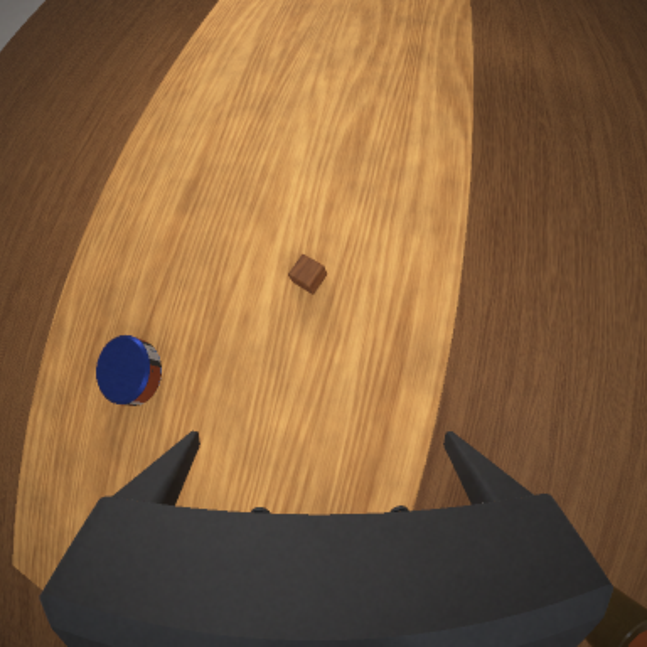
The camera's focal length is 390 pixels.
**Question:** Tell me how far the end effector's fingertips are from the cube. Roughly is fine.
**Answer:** approximately 0.28 m

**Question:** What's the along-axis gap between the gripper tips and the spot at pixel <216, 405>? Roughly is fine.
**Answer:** approximately 0.25 m

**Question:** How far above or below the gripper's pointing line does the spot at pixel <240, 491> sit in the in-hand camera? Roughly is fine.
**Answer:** down by 0.20 m

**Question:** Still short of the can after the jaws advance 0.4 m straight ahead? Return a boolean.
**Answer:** false

